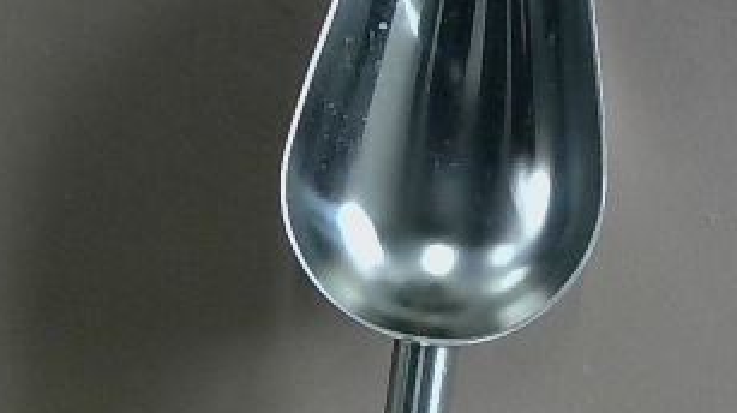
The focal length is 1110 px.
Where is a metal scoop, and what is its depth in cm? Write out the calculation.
Position in the image: (445, 166)
Edges: (308, 274), (574, 274)
Size in the image = 574 - 308 = 266 px
Actual size: about 8.1 cm
Distance = focal length * actual size / size in the image = 1110 * 8.1 / 266 = 33.8 cm
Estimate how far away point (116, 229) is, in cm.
38.0
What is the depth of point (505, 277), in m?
0.34
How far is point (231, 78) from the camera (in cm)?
37.8
